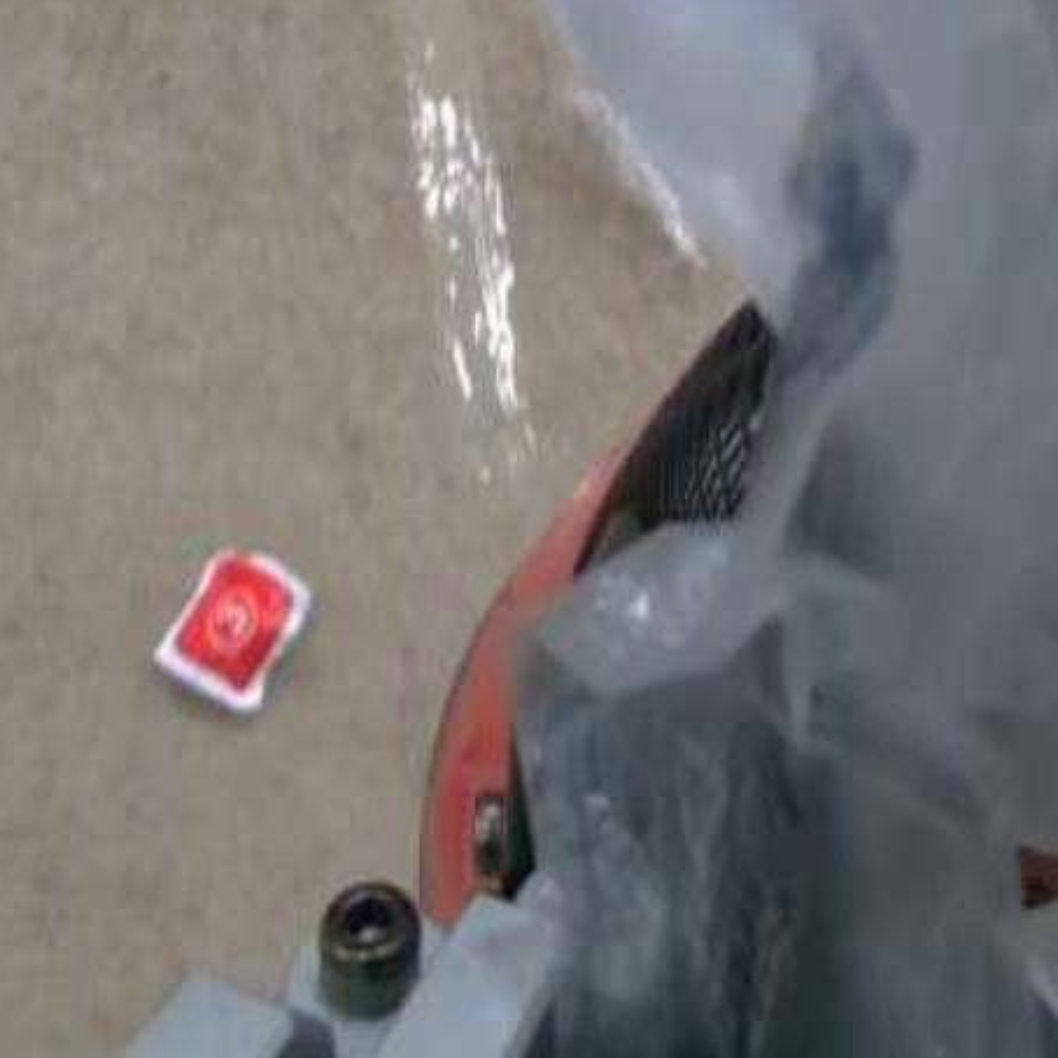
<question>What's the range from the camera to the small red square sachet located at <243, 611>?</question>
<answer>47.3 centimetres</answer>
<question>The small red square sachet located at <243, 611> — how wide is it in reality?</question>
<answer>4.1 centimetres</answer>
